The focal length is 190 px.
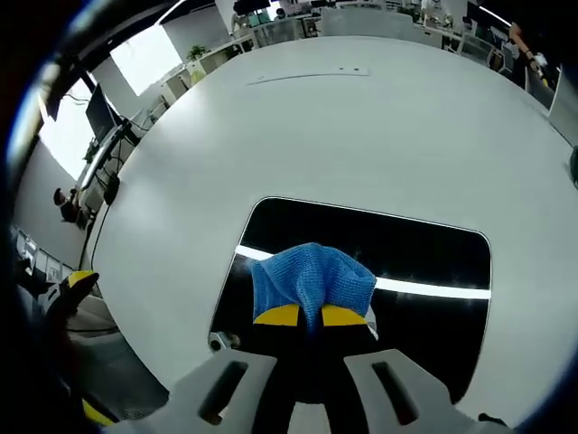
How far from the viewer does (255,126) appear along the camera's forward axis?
0.858ft

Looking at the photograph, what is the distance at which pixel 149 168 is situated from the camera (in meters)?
0.321

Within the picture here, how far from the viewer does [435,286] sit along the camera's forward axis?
11.1 centimetres

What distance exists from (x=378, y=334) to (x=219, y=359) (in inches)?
4.22

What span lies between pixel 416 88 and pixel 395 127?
16.7 centimetres

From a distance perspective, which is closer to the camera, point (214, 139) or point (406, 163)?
point (406, 163)

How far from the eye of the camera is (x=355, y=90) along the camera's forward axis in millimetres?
256

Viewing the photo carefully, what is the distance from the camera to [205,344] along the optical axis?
13.5cm

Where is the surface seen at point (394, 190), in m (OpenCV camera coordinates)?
(0.089, -0.028, 0.160)

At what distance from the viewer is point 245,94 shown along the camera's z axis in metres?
0.344

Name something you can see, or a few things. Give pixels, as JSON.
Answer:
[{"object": "monitor", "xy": [97, 114]}]

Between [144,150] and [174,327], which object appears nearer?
[174,327]

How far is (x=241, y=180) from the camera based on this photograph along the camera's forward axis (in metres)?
0.212

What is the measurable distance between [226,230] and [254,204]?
0.039m

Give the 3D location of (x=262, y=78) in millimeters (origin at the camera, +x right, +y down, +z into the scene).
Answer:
(-92, -361, 379)

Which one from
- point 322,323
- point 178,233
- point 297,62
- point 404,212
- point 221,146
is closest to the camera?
point 322,323

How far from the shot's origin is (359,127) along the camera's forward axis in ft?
0.685

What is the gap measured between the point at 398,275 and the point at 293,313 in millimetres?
85
